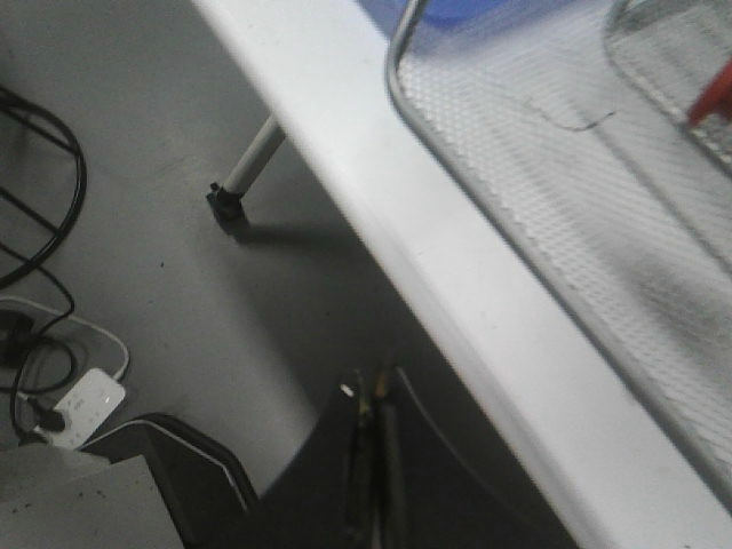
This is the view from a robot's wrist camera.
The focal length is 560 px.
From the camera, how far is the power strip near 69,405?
36.4 inches
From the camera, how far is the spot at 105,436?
32.7 inches
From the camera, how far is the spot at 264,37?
12.5 inches
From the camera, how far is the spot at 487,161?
11.3 inches
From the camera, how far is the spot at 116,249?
40.5 inches
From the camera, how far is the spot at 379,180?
11.1 inches
